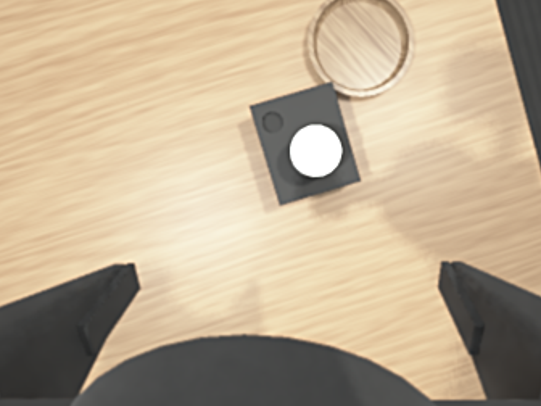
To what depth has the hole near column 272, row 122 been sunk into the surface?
0.6 cm.
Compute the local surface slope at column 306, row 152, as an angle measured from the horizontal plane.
0 degrees.
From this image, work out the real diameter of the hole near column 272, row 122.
1.8 cm.
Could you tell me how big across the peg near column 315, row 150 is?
3.7 cm.
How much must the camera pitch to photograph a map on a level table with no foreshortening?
4 degrees.
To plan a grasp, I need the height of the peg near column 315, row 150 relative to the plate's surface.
4.0 cm.
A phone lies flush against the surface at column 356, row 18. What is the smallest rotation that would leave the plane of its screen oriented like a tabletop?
0 degrees.
